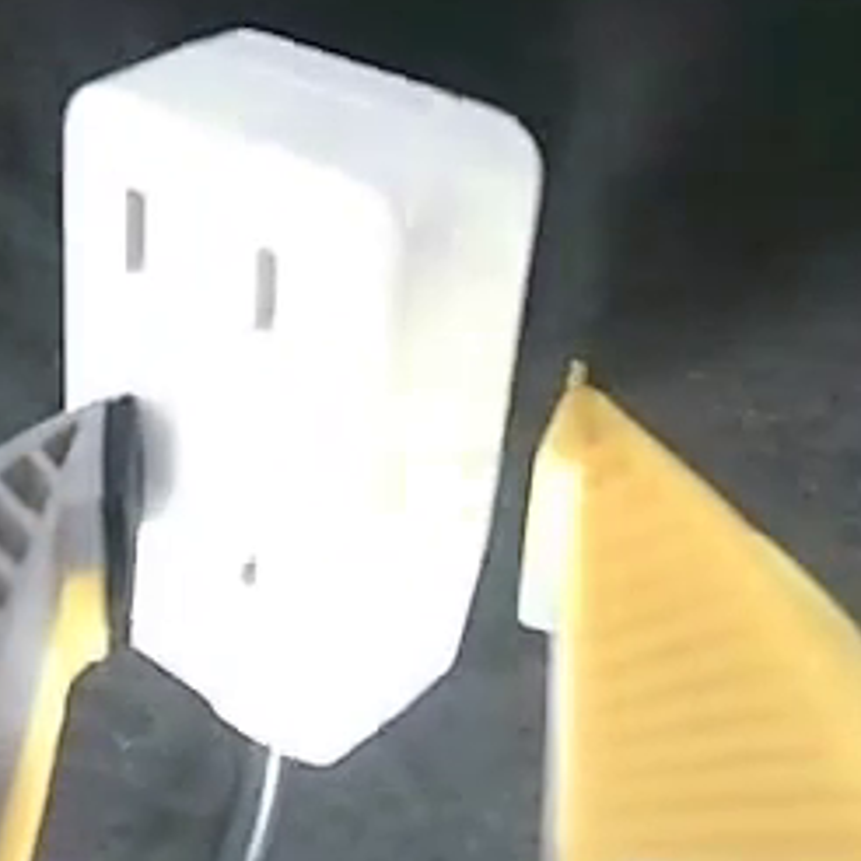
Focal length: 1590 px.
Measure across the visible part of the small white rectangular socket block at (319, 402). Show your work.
True size ≈ 3.3 cm
Edge pixels: (64, 363), (503, 431)
Size in the image = √((503 − 64)² + (431 − 363)²) = 444 px
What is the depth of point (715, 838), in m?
0.083
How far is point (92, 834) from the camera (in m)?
0.168
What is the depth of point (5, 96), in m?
0.134
